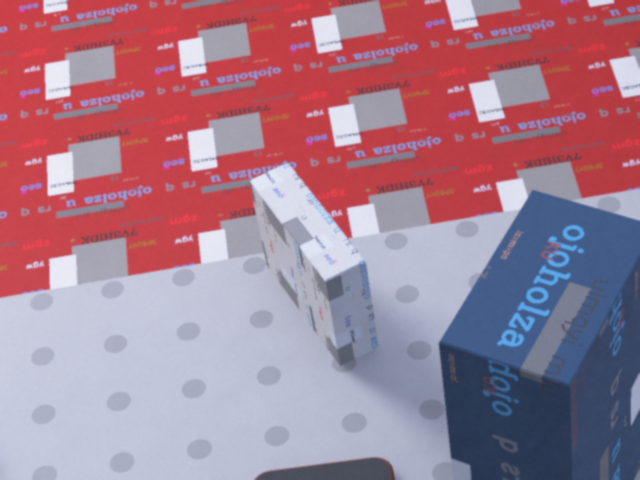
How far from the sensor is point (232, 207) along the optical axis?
7.711 feet

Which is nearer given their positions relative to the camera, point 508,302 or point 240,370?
point 508,302

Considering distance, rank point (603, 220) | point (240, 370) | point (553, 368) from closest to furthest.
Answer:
point (553, 368) < point (603, 220) < point (240, 370)

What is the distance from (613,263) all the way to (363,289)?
0.196 m

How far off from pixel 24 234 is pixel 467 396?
164.3 cm

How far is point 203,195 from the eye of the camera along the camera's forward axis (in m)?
2.372

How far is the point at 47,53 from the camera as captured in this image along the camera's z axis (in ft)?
8.576

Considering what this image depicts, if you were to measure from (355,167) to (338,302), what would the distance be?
56.49 inches

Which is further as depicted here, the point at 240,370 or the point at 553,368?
the point at 240,370

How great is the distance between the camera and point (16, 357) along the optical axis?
1015mm

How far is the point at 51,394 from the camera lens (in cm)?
99.3

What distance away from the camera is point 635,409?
0.865m

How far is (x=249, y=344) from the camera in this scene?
3.284ft

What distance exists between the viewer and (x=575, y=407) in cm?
76.1

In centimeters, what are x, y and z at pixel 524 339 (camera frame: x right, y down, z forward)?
(8.8, 4.3, 76.3)

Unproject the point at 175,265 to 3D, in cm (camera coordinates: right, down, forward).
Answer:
(-18.7, 3.3, 229.0)

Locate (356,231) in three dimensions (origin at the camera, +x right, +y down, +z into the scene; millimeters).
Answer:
(47, -11, 2294)

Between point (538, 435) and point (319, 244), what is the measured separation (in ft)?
0.691

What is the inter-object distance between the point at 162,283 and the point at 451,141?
1382 millimetres

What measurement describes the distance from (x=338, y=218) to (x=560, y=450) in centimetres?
154.0

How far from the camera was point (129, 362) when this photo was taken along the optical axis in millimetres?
1002

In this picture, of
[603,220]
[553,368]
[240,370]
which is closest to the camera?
[553,368]

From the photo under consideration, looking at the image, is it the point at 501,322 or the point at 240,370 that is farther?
the point at 240,370
